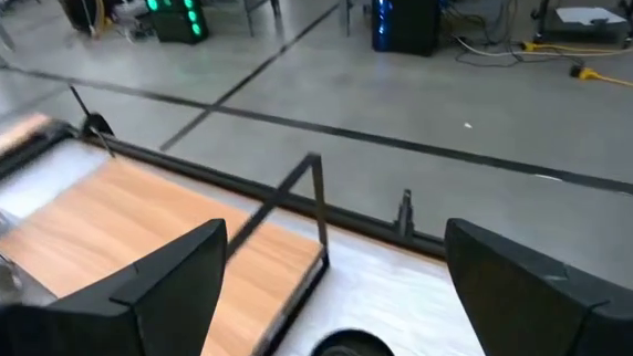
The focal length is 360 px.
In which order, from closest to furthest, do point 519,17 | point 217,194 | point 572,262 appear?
point 217,194 < point 572,262 < point 519,17

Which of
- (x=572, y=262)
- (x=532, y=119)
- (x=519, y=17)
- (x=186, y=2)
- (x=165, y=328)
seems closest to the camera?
(x=165, y=328)

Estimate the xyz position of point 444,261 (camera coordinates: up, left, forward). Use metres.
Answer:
(-0.098, -0.149, 0.426)

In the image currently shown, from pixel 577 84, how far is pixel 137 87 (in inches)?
122.38

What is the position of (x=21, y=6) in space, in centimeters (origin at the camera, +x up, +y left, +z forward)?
(235.7, 403.9, 474.2)

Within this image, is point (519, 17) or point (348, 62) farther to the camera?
point (519, 17)

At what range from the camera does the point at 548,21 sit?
264.2 cm

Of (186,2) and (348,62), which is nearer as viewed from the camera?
(348,62)

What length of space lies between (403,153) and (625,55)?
1.761 metres

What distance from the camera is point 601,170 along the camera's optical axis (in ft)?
5.468

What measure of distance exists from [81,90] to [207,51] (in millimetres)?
1120

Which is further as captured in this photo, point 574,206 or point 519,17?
point 519,17

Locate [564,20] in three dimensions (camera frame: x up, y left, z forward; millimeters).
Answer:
(1105, -1739, 2554)

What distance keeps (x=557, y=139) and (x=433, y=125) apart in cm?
60.8

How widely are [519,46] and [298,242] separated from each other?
285.5 cm

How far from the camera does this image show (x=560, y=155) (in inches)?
69.87

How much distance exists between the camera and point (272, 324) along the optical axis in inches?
13.58

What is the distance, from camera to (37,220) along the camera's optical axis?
1.587 ft

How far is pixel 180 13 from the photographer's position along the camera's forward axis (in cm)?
337.1

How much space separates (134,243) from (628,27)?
3253 mm

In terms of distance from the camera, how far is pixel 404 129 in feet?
6.735

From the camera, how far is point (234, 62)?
9.947 ft

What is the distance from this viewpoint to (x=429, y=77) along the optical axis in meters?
2.461
